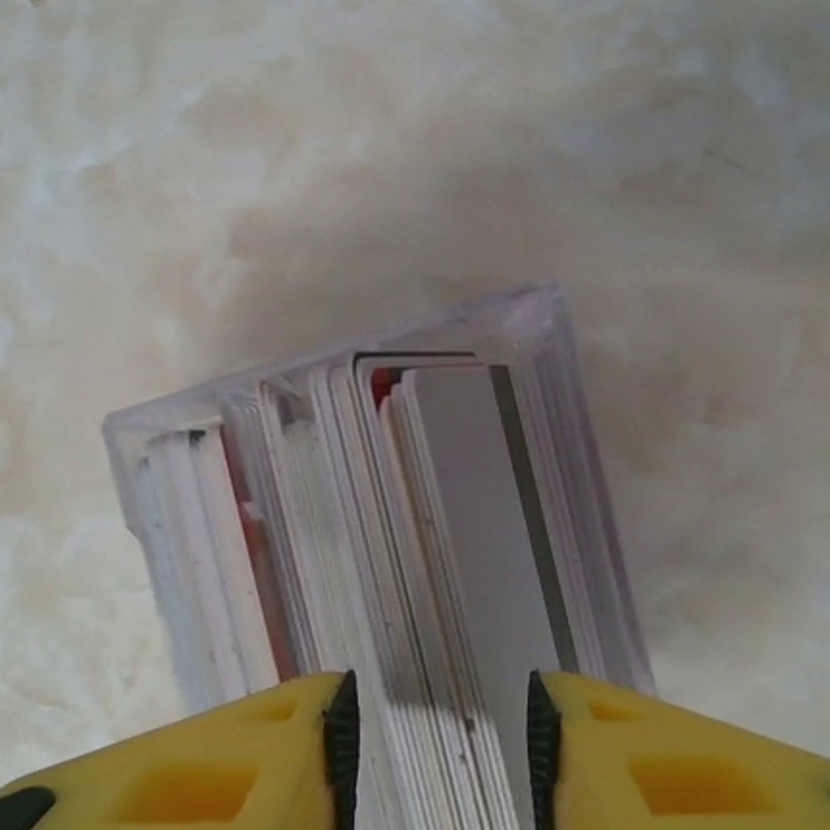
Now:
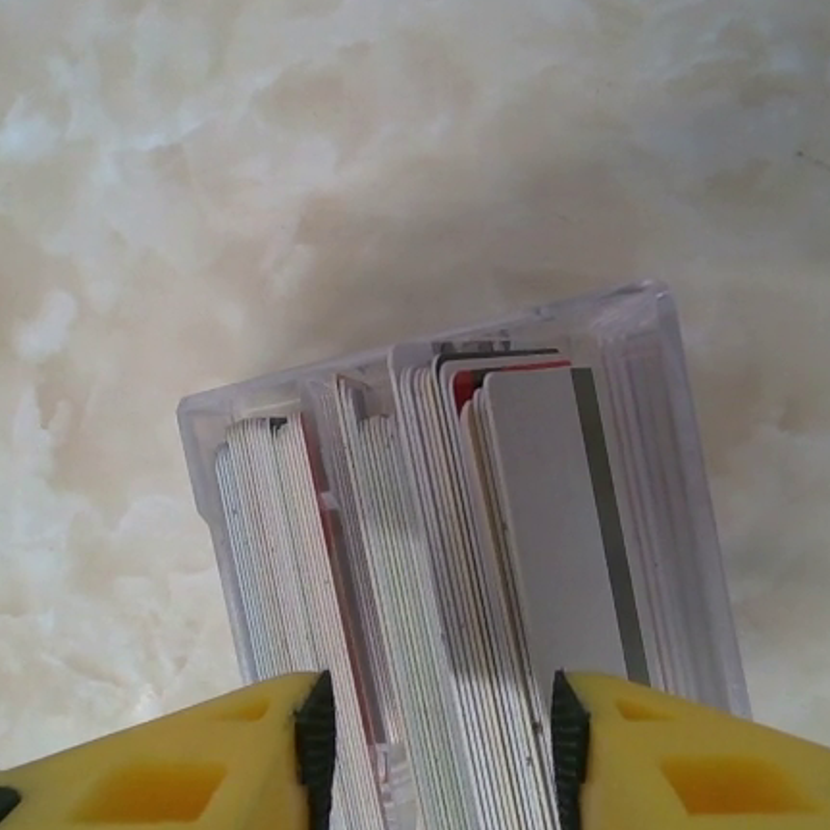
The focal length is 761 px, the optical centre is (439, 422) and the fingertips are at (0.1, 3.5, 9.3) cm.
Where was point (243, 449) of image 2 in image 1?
[163, 463]
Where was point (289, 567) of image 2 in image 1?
[213, 579]
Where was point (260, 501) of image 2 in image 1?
[183, 515]
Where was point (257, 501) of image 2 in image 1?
[179, 515]
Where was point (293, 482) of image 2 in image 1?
[214, 493]
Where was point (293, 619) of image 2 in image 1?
[219, 631]
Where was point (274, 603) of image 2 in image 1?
[200, 617]
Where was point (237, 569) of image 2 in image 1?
[163, 584]
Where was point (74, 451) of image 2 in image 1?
[16, 473]
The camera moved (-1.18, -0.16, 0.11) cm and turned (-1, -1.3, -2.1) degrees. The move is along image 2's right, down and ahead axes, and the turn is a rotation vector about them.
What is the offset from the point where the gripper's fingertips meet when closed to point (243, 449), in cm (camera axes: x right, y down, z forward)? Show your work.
In image 1: (163, 463)
Lens distortion: small
Corrected for the turn = (163, 463) rotated by (1, 1.3, 2.1) degrees = (181, 440)
Parallax in x = 181 - 243 = -62 px
Pixels from centre = 181 - 439 = -258 px
Depth = (focal length * move right - pixels from centre * move ahead) / parallax = (761 * (-1.18) - (-258) * 0.11) / (-62) = (-897.98 - (-28.38)) / (-62) = -869.6 / (-62) = 14.0 cm
Right of the camera = (x - centre x) * depth / focal length = (243 - 439) * 14.0 / 761 = -3.6 cm
Down from the camera = (y - centre y) * depth / focal length = (449 - 422) * 14.0 / 761 = 0.5 cm
Offset = (right, down, depth) - fingertips = (-3.6, 0.5, 14.0) - (0.1, 3.5, 9.3) = (-3.7, -3.0, 4.7) cm
Would the fingertips close on that exact spot? no
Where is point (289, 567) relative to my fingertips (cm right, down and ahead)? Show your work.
In image 1: (213, 579)
Lens distortion: small
Corrected for the turn = (213, 579) rotated by (1, 1.3, 2.1) degrees = (227, 556)
Parallax in x = 227 - 289 = -62 px
Pixels from centre = 227 - 439 = -212 px
Depth = (focal length * move right - pixels from centre * move ahead) / parallax = (761 * (-1.18) - (-212) * 0.11) / (-62) = (-897.98 - (-23.32)) / (-62) = -874.66 / (-62) = 14.1 cm
Right of the camera = (x - centre x) * depth / focal length = (289 - 439) * 14.1 / 761 = -2.8 cm
Down from the camera = (y - centre y) * depth / focal length = (567 - 422) * 14.1 / 761 = 2.7 cm
Offset = (right, down, depth) - fingertips = (-2.8, 2.7, 14.1) - (0.1, 3.5, 9.3) = (-2.9, -0.8, 4.8) cm
Would the fingertips close on that exact spot? no
